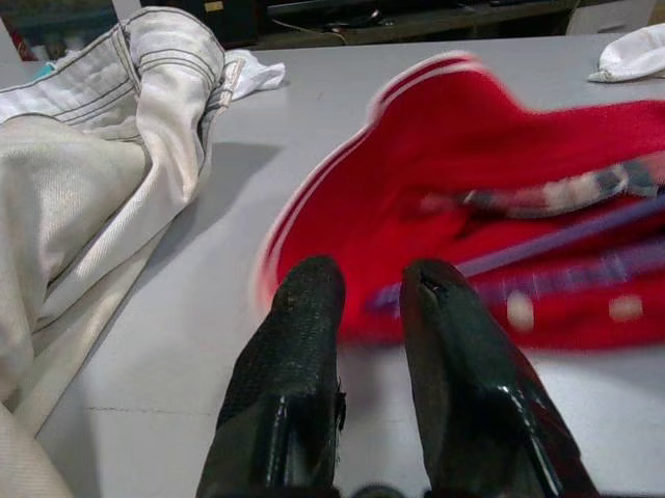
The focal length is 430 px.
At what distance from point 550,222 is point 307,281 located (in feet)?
0.47

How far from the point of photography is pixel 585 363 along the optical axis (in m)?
0.16

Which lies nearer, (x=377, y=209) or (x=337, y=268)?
(x=337, y=268)

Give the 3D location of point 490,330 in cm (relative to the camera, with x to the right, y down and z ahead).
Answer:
(2.5, 1.3, 6.9)

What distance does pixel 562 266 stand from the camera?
16.8 centimetres

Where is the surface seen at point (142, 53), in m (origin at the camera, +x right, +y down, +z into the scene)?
(-0.116, -0.119, 0.253)

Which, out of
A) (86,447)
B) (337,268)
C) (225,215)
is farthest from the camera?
(225,215)

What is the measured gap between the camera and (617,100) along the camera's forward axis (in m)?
0.42

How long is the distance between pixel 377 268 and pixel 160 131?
142mm

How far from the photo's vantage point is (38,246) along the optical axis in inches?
6.44

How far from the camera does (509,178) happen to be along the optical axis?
0.644ft

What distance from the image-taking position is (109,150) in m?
0.21

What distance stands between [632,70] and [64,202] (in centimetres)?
55.9

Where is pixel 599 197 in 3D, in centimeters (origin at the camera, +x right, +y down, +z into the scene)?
(10.7, -2.2, 17.3)

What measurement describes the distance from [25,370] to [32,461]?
4.6cm

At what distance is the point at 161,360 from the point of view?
0.18 meters

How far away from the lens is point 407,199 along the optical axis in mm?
214

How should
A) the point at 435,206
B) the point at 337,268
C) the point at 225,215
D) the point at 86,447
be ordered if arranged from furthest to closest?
the point at 225,215 > the point at 435,206 > the point at 86,447 > the point at 337,268

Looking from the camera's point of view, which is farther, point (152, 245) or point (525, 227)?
point (152, 245)

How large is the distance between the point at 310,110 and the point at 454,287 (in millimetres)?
400

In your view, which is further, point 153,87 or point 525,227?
point 153,87

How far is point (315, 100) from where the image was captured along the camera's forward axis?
0.47m

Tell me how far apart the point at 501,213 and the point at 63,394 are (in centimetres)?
19.8
